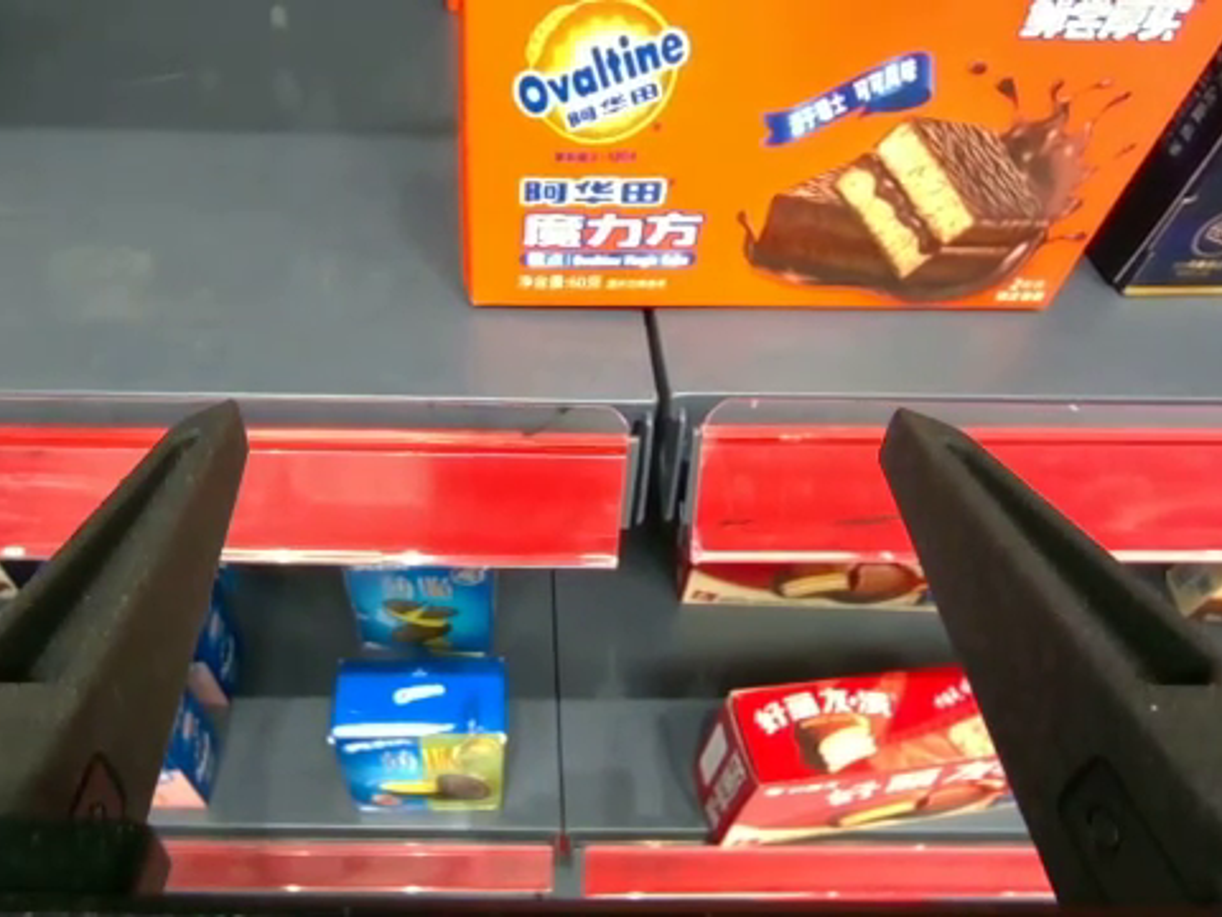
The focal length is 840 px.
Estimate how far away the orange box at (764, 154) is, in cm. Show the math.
True span ≈ 17.9 cm
Endpoints: (462, 154), (1144, 154)
Apparent span = 1144 − 462 = 682 px
Distance = focal length × true span ÷ apparent span = 840 × 17.9 ÷ 682 = 22.0 cm
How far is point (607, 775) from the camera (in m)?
0.579
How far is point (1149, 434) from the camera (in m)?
0.229
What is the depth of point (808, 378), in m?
0.237
